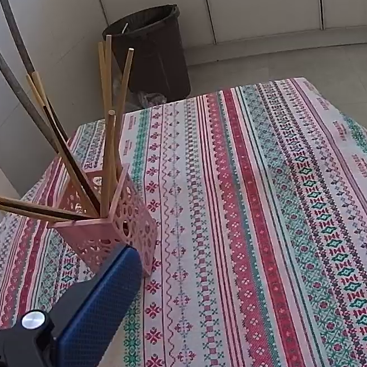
### In this picture, how far from the camera is the spot at pixel column 227, row 351? [millimeters] Format: JSON
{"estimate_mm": 281}

### From where this photo was taken, how far away is the spot at pixel column 34, row 118? [millimeters] Format: JSON
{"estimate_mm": 676}

### Estimate the distance between the camera and the spot at pixel column 192, row 0. [millimeters] Format: JSON
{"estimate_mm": 1102}

### The spot at pixel column 34, row 118 to the spot at pixel column 192, row 0, how far? [millimeters] Format: JSON
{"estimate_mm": 745}

